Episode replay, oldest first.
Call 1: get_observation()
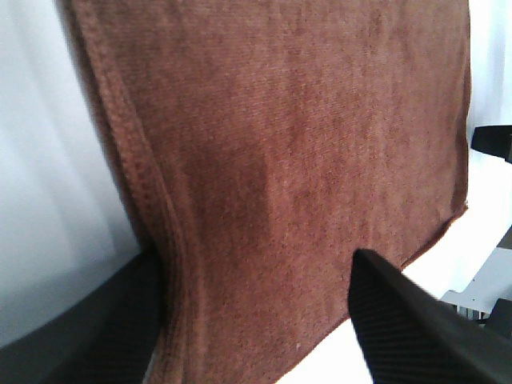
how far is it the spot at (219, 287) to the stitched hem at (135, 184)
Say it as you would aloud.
Forty-seven millimetres.
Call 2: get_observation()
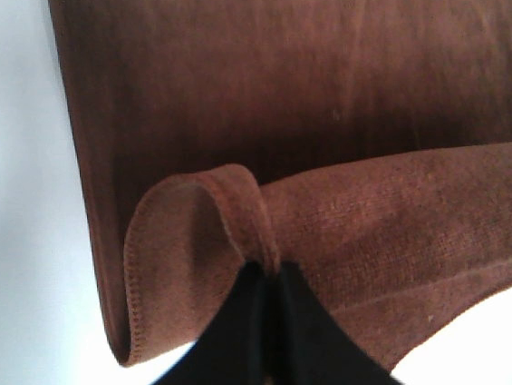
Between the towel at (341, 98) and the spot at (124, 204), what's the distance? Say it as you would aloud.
One hundred twenty-eight millimetres.
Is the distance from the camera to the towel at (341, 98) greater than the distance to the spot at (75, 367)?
Yes.
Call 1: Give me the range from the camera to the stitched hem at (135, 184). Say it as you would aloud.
One hundred five millimetres.
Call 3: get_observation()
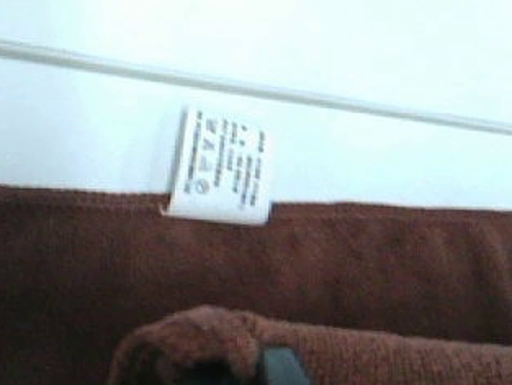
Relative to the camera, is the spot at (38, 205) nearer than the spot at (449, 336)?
Yes.
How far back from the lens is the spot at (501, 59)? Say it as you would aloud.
Two hundred ninety-three millimetres.
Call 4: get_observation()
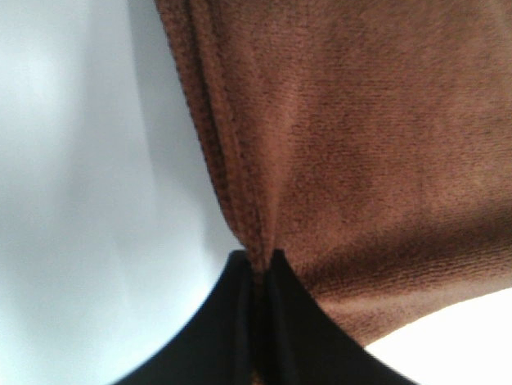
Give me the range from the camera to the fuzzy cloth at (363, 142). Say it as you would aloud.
One hundred forty-seven millimetres.
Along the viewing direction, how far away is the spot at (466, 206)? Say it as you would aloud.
One hundred seventy-one millimetres.
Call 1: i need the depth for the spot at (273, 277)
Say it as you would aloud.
One hundred fifty-one millimetres.
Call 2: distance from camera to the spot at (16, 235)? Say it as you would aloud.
One hundred eighty-six millimetres.
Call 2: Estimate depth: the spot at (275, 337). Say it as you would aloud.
One hundred four millimetres.
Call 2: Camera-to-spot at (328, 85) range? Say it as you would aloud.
Two hundred thirty-nine millimetres.
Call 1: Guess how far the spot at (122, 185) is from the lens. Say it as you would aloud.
One hundred six millimetres.
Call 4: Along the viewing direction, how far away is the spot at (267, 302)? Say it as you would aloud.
Ninety-four millimetres.
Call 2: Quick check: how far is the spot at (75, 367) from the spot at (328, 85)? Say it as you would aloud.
One hundred eighty-two millimetres.
